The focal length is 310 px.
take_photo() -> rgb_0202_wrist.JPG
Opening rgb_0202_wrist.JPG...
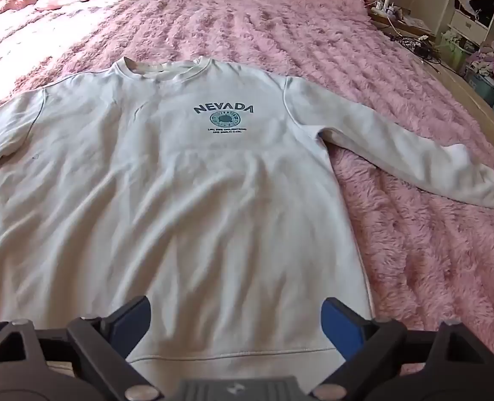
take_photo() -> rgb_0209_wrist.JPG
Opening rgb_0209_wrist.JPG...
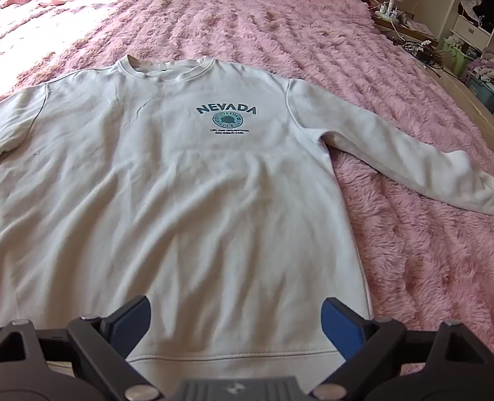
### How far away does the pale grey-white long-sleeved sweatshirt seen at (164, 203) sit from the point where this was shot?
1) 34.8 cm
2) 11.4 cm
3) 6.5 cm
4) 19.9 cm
1

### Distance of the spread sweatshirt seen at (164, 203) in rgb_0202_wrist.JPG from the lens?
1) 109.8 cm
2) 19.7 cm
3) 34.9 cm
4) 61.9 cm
3

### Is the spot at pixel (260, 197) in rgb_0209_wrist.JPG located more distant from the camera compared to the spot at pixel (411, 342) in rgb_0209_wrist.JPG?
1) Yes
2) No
1

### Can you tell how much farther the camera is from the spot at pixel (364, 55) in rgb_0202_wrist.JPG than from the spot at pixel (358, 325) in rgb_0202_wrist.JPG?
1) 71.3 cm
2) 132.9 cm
1

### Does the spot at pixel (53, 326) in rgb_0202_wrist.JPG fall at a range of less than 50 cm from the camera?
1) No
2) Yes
2

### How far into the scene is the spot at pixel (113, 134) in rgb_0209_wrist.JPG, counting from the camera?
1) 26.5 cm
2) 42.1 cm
2

